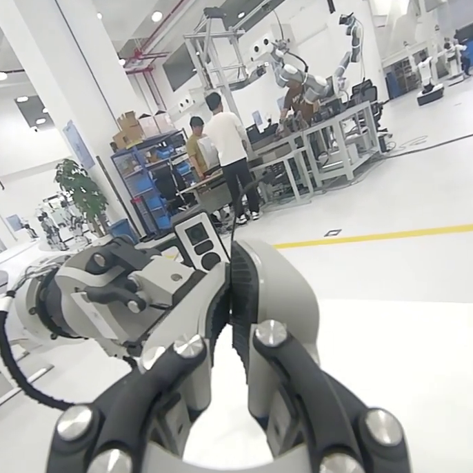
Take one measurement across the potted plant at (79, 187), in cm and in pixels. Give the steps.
True size ~ 123.6 cm
Endpoints: (59, 162), (106, 221)
Size in pixels = sqrt((106 - 59)**2 + (221 - 162)**2) = 75 px
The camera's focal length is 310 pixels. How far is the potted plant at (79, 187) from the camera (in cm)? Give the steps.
Depth = focal length * true size / size in pixels = 310 * 123.6 / 75 = 510.9 cm
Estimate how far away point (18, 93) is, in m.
6.196
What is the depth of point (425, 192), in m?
2.590
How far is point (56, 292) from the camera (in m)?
0.208
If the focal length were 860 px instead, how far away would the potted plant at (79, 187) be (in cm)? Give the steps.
Depth = focal length * true size / size in pixels = 860 * 123.6 / 75 = 1417.3 cm
